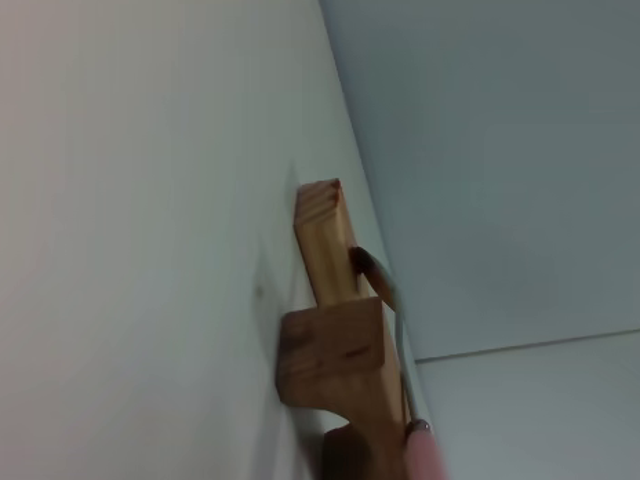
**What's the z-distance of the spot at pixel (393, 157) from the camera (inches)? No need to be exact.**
21 inches

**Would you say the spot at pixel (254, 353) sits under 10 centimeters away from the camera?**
no

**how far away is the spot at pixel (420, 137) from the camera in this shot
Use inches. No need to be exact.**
21 inches

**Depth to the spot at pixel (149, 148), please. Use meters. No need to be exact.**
0.16 meters

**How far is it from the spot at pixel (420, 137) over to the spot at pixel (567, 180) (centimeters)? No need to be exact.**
10 centimeters

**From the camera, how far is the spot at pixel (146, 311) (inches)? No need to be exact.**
6 inches

